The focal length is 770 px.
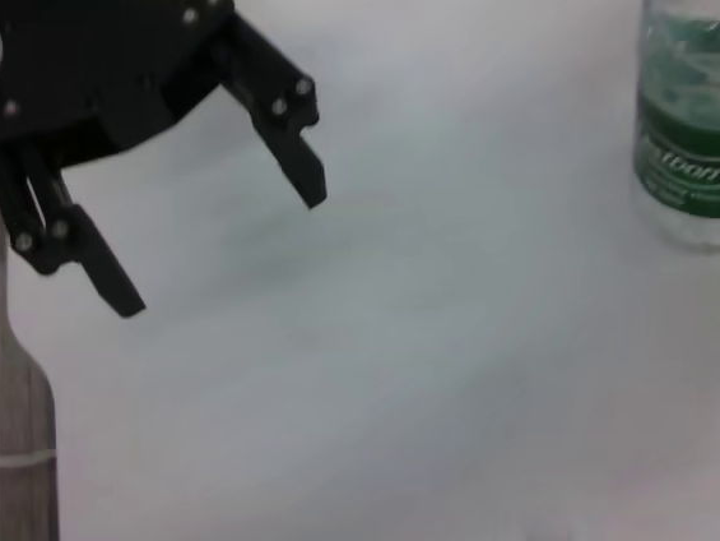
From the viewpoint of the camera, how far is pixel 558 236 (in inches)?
13.17

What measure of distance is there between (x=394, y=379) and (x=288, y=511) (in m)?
0.07

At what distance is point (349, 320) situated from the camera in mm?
342

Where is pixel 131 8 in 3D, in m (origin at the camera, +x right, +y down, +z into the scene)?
(-0.065, -0.074, 0.222)

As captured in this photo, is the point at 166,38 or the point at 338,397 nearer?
the point at 166,38

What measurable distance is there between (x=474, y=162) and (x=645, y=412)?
13.9 cm

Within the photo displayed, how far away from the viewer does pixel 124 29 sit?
0.22 metres

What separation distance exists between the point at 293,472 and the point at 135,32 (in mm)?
180

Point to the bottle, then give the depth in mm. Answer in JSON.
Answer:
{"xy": [707, 126], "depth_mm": 246}

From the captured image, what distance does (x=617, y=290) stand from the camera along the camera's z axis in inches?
12.45

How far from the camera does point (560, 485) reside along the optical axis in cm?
28.6

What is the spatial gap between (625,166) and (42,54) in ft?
0.79

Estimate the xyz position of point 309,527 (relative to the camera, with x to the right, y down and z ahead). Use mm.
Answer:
(-20, 100, 303)

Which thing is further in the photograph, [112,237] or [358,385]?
[112,237]

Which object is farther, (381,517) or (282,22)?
(282,22)

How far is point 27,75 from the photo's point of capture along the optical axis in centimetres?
21.8

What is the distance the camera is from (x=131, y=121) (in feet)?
0.73

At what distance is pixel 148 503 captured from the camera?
12.80 inches
